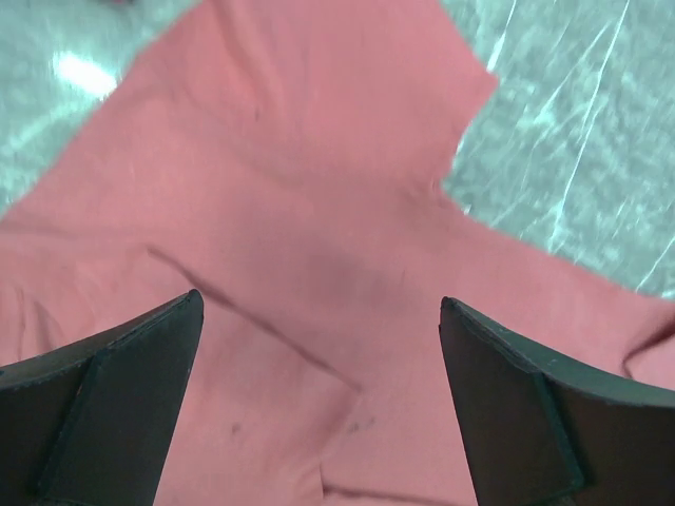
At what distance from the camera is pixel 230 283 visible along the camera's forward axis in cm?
27.3

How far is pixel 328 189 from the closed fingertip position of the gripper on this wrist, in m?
0.146

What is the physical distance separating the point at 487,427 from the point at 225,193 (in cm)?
21.0

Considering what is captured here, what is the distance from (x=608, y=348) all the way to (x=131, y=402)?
0.423 meters

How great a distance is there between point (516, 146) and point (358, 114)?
13.2 cm

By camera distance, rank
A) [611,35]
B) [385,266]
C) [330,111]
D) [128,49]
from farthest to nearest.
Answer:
[611,35] → [385,266] → [330,111] → [128,49]

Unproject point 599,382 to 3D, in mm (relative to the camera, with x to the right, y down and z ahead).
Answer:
(48, 23, 74)

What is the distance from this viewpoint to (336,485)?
1.066 feet

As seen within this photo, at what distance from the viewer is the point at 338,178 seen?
0.923 ft

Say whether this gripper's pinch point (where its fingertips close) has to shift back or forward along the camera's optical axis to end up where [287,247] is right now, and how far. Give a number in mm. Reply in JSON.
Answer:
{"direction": "forward", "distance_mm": 130}

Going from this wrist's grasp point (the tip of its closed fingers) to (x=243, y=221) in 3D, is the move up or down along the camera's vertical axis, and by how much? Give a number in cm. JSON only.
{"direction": "up", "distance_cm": 4.0}

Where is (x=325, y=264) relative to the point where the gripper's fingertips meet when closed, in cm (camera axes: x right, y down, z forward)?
(-0.2, -1.2, 14.0)

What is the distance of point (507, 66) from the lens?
30.4 centimetres

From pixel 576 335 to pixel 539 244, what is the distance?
0.101m

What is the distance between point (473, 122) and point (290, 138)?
0.138 m

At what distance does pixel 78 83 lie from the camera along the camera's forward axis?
0.228m

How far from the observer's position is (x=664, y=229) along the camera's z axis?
381 mm

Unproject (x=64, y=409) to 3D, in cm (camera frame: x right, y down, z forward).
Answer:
(-5.0, 2.8, 7.5)

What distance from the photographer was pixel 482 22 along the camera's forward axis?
0.959 feet

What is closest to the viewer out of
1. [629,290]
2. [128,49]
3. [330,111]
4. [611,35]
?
[128,49]

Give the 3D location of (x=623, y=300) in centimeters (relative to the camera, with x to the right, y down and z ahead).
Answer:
(26.9, 4.2, 38.1)

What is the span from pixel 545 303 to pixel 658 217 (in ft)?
0.461

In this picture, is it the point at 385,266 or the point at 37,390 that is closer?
the point at 37,390

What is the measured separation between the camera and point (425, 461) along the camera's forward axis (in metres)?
0.346

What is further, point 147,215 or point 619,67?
point 619,67

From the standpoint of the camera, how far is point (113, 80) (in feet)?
0.765

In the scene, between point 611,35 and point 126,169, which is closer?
point 126,169
